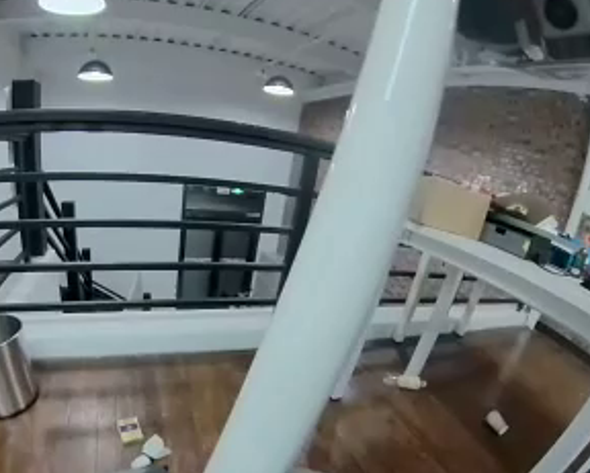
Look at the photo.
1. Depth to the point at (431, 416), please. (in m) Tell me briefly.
The point at (431, 416) sits 1.24 m from the camera.
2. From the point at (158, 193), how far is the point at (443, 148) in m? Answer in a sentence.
The point at (158, 193) and the point at (443, 148) are 4.94 m apart.
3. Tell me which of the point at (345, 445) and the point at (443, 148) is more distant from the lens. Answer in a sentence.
Measured from the camera, the farther of the point at (345, 445) and the point at (443, 148) is the point at (443, 148).
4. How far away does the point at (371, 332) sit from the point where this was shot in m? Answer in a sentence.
The photo places the point at (371, 332) at a depth of 1.85 m.
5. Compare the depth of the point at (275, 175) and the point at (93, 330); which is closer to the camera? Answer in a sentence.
In this photo, of the point at (275, 175) and the point at (93, 330), the one closer to the camera is the point at (93, 330).
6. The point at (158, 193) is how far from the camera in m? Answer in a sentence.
The camera is separated from the point at (158, 193) by 5.93 m.
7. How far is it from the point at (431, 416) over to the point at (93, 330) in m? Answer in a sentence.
The point at (431, 416) and the point at (93, 330) sit about 1.56 m from each other.
